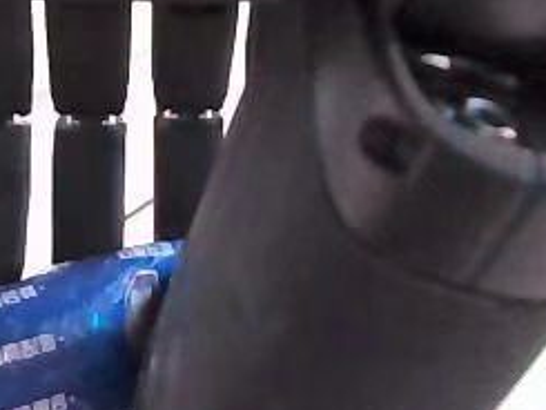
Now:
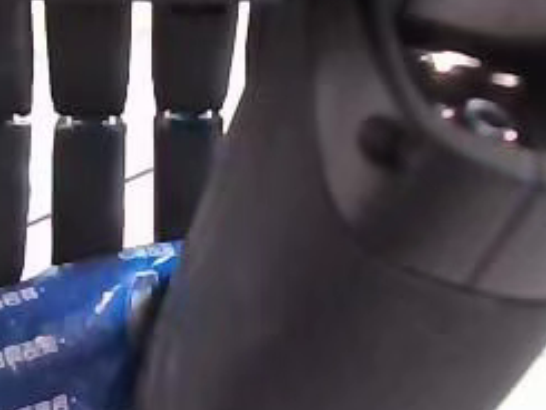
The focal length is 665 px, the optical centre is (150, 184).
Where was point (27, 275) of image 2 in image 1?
on the gripper
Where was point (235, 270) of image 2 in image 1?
on the gripper
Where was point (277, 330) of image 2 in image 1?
on the gripper
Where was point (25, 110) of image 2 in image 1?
on the gripper
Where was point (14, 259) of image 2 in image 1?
on the gripper
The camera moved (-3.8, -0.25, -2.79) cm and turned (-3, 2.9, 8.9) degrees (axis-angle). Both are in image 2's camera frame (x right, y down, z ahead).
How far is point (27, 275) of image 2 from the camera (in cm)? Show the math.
Same point in image 1: it moves with the camera, so can't triangulate
Depth ≈ 6.0 cm
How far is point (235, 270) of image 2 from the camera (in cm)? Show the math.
Same point in image 1: it moves with the camera, so can't triangulate
Depth ≈ 11.4 cm
